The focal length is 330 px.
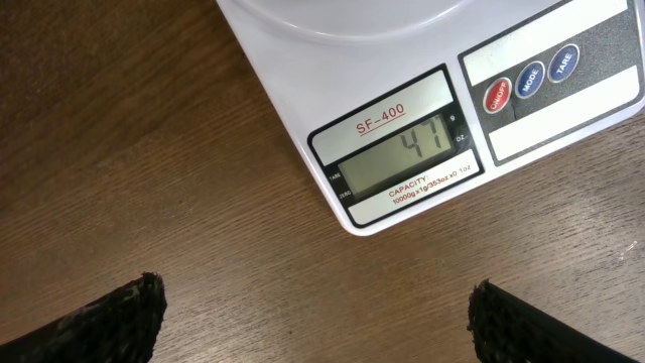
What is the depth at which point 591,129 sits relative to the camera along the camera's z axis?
0.488ft

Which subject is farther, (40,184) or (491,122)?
(40,184)

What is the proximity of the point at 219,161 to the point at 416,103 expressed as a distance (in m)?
0.106

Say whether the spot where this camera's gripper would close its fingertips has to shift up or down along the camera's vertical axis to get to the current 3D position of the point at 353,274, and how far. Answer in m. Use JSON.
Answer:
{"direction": "down", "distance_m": 0.021}

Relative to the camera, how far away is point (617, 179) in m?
0.170

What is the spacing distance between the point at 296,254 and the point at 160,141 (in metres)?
0.098

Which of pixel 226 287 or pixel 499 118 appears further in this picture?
pixel 226 287

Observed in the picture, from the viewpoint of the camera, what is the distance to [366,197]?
0.161m

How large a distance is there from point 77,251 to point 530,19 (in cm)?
26.8

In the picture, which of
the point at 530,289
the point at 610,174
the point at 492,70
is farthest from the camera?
the point at 530,289

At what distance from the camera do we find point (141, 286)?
3.31 inches

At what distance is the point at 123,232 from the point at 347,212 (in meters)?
0.135

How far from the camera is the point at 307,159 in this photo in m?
0.154

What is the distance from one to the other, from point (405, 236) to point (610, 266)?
11.7 centimetres

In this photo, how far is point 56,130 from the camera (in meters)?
0.179

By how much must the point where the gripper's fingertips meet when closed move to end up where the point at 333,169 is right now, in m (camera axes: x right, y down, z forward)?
(0.006, -0.040, 0.060)

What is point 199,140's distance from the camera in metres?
0.176

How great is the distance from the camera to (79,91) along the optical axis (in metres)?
0.173

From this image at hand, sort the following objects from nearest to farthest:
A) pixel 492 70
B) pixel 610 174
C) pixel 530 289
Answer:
pixel 492 70
pixel 610 174
pixel 530 289

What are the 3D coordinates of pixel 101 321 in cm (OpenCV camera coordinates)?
(-4.7, 2.9, 6.8)

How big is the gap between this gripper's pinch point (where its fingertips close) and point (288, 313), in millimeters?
119

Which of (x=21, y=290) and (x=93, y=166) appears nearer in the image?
(x=93, y=166)

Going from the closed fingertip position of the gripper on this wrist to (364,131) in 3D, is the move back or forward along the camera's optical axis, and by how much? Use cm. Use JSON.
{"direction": "forward", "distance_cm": 5.4}

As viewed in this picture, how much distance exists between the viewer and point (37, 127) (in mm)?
179

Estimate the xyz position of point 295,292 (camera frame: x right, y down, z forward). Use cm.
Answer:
(-1.7, 6.7, 19.8)

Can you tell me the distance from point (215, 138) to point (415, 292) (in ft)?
0.475

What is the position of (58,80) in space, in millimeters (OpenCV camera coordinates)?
(-140, -54, 171)
